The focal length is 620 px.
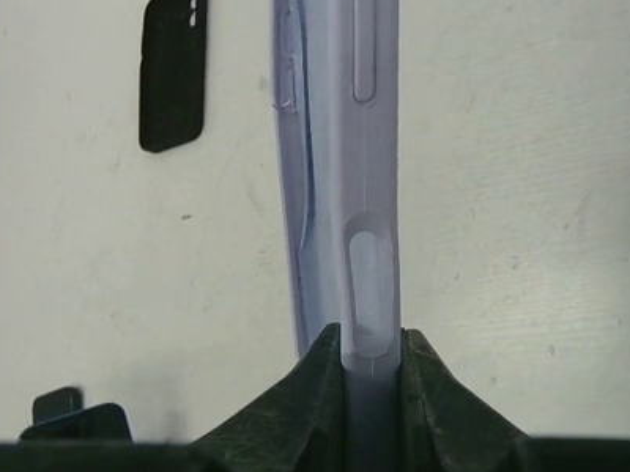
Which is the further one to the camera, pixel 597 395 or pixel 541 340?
pixel 541 340

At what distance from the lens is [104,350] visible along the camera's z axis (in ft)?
1.903

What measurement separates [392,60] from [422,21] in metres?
0.335

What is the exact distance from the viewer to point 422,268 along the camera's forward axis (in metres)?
0.379

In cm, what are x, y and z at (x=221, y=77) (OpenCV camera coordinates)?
(-7.7, -13.3, 53.9)

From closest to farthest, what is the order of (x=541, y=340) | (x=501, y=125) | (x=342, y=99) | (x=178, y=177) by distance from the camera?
(x=342, y=99), (x=541, y=340), (x=501, y=125), (x=178, y=177)

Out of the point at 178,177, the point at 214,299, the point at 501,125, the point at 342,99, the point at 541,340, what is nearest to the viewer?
the point at 342,99

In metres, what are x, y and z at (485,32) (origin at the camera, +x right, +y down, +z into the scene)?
(0.106, -0.127, 0.380)

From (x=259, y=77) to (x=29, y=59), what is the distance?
0.400 m

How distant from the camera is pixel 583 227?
1.047 ft

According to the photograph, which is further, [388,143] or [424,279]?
[424,279]

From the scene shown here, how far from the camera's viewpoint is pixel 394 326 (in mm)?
112

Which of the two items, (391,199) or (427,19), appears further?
(427,19)

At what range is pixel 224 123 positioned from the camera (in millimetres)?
525

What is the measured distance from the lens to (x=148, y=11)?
0.615 meters

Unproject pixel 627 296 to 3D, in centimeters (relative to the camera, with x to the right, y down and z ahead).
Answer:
(15.9, 3.1, 29.8)

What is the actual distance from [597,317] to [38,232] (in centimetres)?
58.5

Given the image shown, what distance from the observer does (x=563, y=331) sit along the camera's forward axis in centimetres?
31.7

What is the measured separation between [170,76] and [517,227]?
0.362m

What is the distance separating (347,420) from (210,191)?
42.4 cm

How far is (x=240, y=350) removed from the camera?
1.539ft

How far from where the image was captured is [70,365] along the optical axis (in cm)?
61.1
